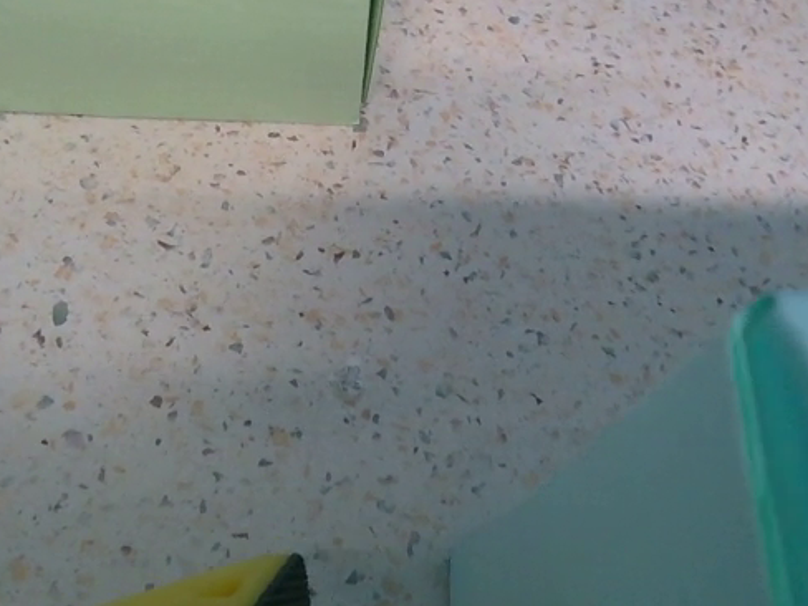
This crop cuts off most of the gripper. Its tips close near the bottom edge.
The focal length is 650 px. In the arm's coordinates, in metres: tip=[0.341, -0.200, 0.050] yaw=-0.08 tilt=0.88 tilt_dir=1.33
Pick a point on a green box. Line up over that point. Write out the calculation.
Green box: at (194, 38)
Going straight down, the gripper lands at: (409, 598)
Gap right in the image ≈ -0.054 m
Gap up in the image ≈ 0.113 m
Image right, in the arm's axes = (cos(yaw), sin(yaw)) = (cos(-0.08), sin(-0.08)) = (0.997, -0.080)
Image up, in the arm's axes = (-sin(yaw), cos(yaw)) = (0.080, 0.997)
Move = gap right · image right + gap up · image up = -0.054 · (0.997, -0.080) + 0.113 · (0.080, 0.997) = (-0.045, 0.117) m
Goal = tip + move = (0.341, -0.200) + (-0.045, 0.117) = (0.296, -0.083) m
Distance to move = √((-0.045)² + 0.117²) = 0.125 m
Lined up to begin with (within 0.02 m)? 0.125 ≥ 0.02, so no
